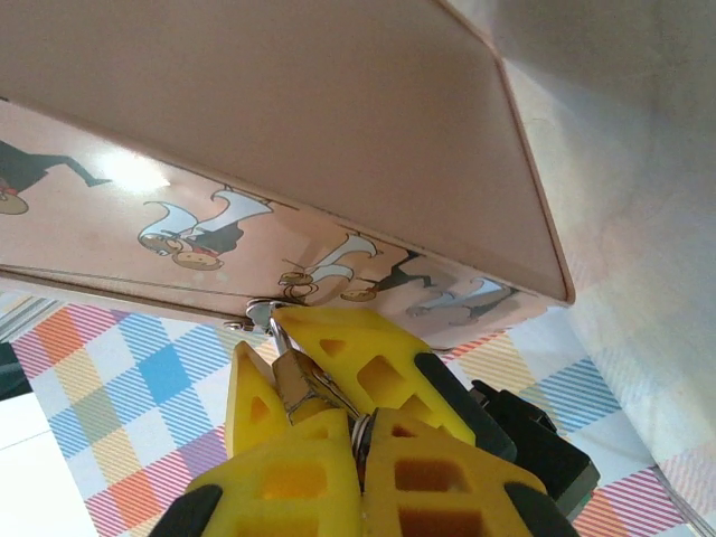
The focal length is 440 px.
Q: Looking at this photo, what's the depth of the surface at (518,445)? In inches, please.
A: Roughly 5.0 inches
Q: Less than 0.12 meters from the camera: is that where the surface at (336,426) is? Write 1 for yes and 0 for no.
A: 1
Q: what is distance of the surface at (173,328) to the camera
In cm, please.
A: Roughly 79.3 centimeters
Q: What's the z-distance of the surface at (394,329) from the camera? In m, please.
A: Roughly 0.115 meters
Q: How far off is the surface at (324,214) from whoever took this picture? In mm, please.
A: Roughly 87 millimeters
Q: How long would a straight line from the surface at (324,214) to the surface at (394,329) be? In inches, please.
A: Roughly 1.7 inches
